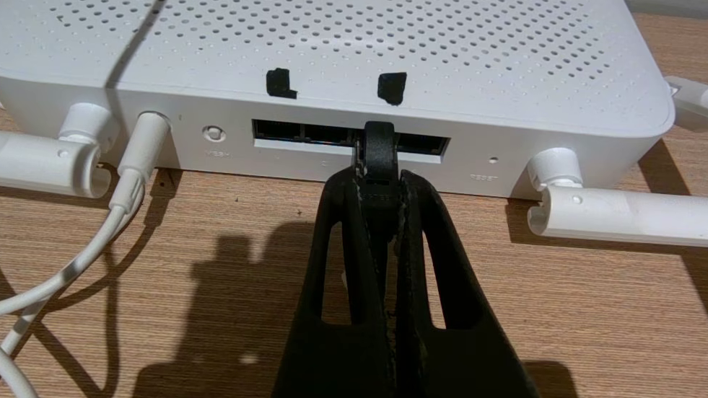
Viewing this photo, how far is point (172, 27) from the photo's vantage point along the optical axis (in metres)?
0.147

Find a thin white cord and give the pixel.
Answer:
(22,301)

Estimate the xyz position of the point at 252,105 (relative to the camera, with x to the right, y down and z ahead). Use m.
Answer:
(-0.030, -0.028, 0.138)

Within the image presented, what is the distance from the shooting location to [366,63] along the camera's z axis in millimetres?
147

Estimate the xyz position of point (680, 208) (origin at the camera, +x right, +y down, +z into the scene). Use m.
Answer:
(0.096, 0.003, 0.140)

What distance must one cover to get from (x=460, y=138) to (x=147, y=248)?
108 mm

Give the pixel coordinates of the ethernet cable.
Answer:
[377, 145]

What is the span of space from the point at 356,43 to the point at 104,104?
0.261 feet

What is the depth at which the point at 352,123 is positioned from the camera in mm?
142

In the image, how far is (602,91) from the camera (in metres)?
0.152

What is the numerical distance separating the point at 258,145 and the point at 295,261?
0.040 metres

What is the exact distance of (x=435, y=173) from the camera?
0.535 ft

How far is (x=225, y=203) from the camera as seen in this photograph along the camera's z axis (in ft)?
0.539

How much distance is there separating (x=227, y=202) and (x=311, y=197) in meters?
0.030

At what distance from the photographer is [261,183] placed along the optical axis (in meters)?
0.171

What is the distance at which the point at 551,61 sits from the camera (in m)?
0.156
